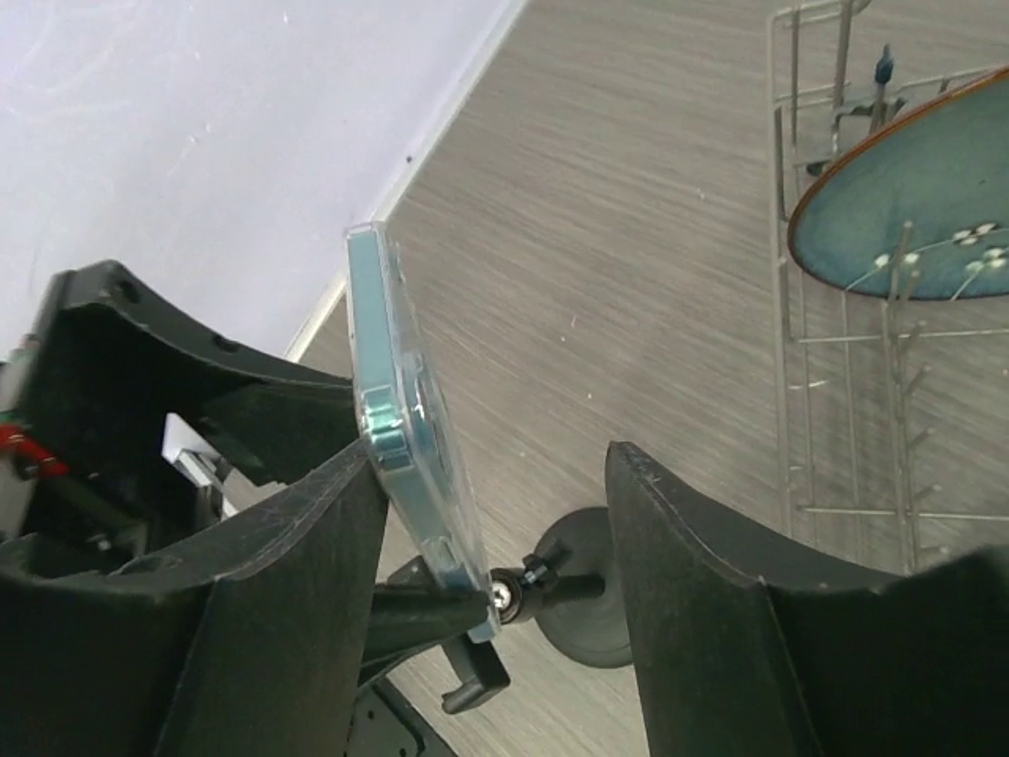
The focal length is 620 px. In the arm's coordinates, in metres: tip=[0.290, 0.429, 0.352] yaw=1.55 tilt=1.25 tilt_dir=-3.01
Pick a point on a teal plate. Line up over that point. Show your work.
Teal plate: at (913, 223)
Spot straight below the gripper: (495, 452)
Offset right in the picture ~ 0.142 m
Offset up in the picture ~ 0.155 m
Picture right, in the arm's axes = (cos(yaw), sin(yaw)) = (cos(1.55), sin(1.55)) = (0.021, 1.000)
Picture up, in the arm's axes = (-sin(yaw), cos(yaw)) = (-1.000, 0.021)
Move = offset right * picture right + offset up * picture up = 0.142 * (0.021, 1.000) + 0.155 * (-1.000, 0.021) = (-0.152, 0.145) m
New position = tip + move = (0.290, 0.429) + (-0.152, 0.145) = (0.138, 0.574) m
Length of the move = sqrt((-0.152)**2 + 0.145**2) = 0.210 m
Lined up before moving (within 0.02 m)? 0.210 >= 0.02, so no
